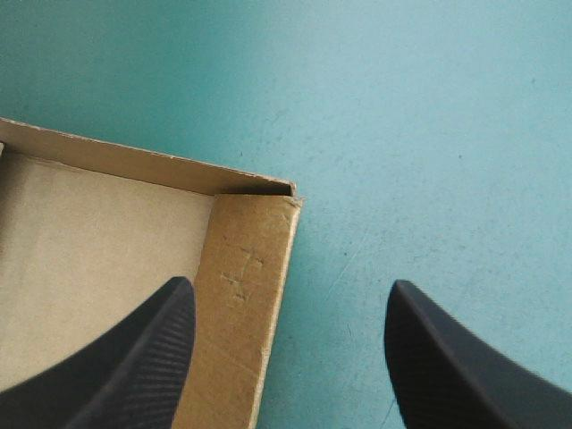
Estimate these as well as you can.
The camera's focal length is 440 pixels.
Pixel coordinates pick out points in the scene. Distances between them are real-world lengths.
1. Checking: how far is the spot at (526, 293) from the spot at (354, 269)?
125 mm.
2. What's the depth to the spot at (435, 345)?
87 mm.
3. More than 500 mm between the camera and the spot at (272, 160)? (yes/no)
No.
